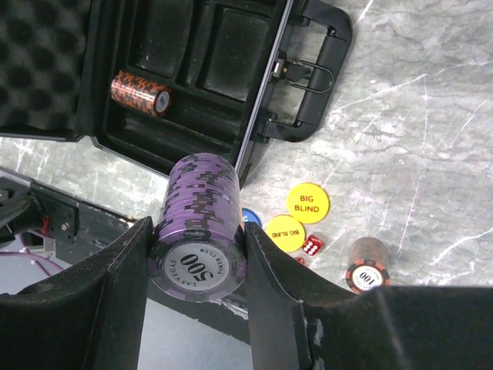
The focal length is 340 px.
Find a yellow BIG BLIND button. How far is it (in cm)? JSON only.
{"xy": [308, 203], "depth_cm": 39.5}
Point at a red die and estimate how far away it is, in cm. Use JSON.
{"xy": [313, 244], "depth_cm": 40.0}
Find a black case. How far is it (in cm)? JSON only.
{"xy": [18, 58], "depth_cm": 38.9}
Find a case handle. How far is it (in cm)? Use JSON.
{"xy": [331, 63], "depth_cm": 33.7}
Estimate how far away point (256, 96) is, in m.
0.35
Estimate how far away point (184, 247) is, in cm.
12.7
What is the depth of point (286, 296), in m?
0.07
